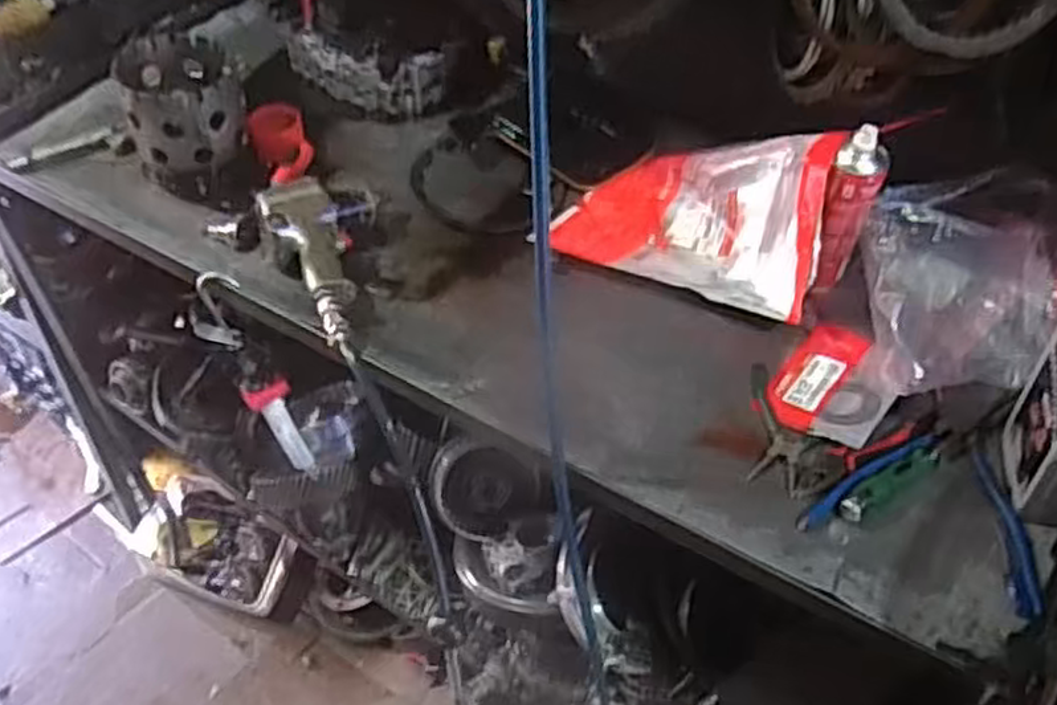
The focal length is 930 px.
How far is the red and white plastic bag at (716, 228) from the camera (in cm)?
105.0
